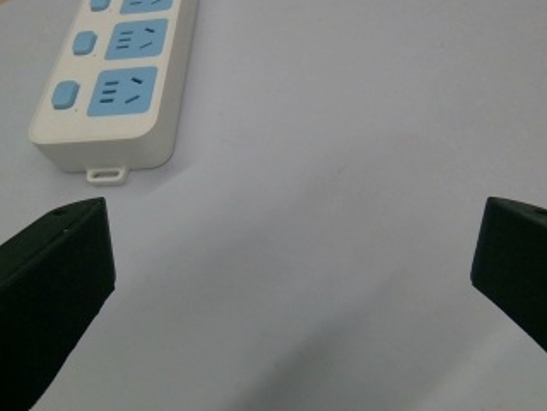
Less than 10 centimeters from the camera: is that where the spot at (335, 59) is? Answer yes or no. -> No
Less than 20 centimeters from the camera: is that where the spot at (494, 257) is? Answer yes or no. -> Yes
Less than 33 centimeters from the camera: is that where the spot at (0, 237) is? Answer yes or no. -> Yes
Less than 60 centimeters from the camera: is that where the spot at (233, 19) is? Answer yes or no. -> Yes
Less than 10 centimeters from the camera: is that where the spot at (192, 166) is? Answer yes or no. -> No
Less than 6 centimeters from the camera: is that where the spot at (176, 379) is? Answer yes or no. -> No
